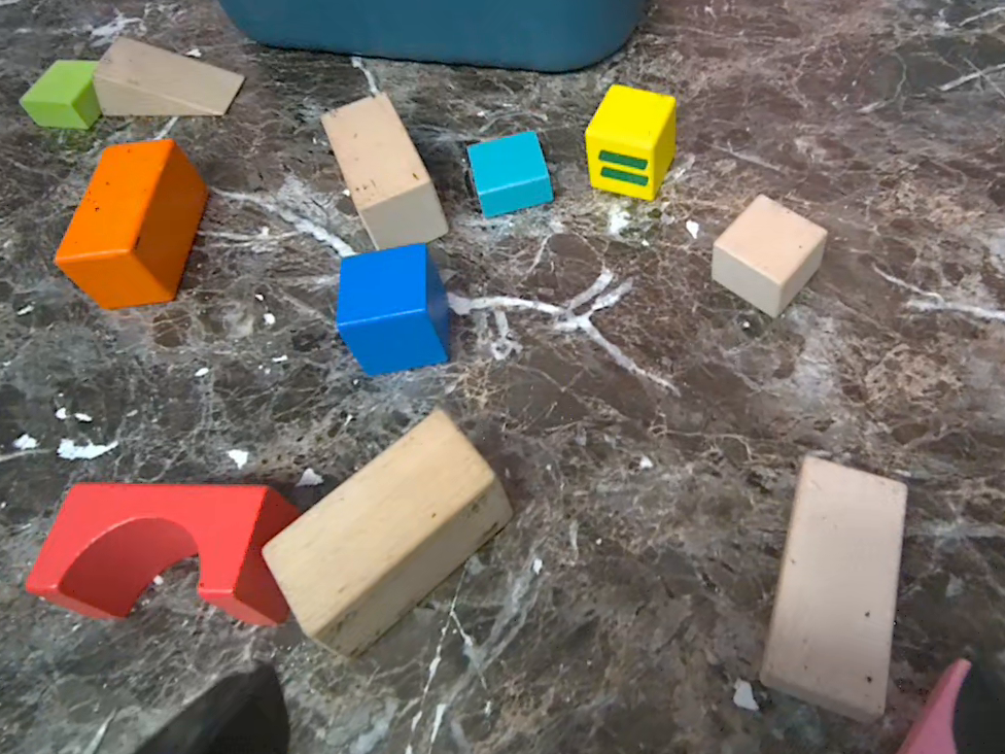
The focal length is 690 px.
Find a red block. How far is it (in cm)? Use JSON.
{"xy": [126, 533], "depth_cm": 19.7}
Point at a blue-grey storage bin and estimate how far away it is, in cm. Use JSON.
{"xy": [538, 8], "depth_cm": 30.2}
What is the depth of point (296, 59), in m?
0.362
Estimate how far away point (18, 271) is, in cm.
29.2
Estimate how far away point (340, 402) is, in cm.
24.6
